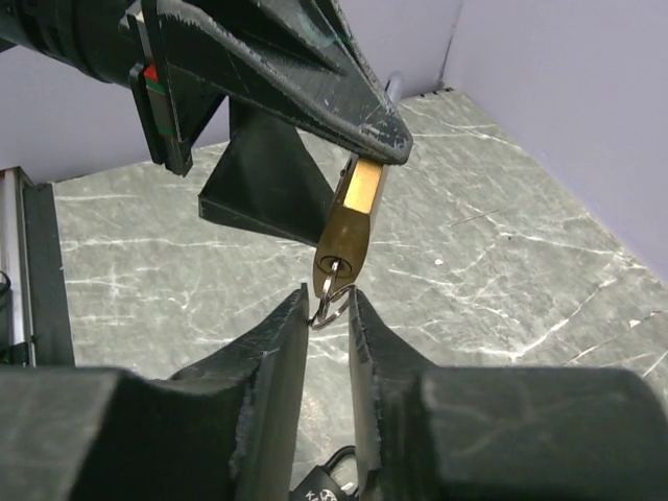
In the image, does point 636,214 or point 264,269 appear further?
point 636,214

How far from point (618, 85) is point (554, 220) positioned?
0.635ft

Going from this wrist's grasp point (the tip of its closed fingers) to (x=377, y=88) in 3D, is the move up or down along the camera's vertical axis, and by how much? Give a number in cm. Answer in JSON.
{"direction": "up", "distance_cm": 7.2}

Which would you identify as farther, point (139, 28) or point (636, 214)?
point (636, 214)

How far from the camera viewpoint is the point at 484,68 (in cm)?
71.8

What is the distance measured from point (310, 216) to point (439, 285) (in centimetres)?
35.7

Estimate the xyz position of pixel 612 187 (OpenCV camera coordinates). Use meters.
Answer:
(0.389, -0.087, 0.584)

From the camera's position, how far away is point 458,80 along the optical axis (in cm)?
78.1

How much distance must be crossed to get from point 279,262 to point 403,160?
40.1cm

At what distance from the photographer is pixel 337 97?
0.131 meters

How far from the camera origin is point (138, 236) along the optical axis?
0.524m

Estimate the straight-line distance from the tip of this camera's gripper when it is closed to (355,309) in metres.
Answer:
0.030

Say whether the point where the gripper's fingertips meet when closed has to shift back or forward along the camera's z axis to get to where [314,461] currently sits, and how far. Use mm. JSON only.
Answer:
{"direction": "forward", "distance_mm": 238}

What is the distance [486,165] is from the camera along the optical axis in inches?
26.13

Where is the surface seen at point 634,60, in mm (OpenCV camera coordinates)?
(366, -235, 508)

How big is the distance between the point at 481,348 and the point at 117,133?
57.5 cm

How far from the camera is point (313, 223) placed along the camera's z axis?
7.62 inches

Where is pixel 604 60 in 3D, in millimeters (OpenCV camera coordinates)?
(349, -250, 538)

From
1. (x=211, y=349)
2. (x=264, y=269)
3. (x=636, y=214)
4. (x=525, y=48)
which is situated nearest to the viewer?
(x=211, y=349)

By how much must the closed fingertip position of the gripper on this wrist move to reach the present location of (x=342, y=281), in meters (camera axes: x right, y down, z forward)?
(0.006, -0.006, 0.007)

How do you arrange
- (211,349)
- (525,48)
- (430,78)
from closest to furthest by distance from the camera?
(211,349) < (525,48) < (430,78)

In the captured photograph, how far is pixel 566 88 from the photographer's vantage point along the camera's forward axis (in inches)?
23.57

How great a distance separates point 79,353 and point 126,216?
0.189 metres

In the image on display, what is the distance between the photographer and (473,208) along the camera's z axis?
0.604m

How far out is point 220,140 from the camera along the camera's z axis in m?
0.657

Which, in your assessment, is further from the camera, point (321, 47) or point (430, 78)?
point (430, 78)

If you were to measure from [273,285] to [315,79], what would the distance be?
386 mm
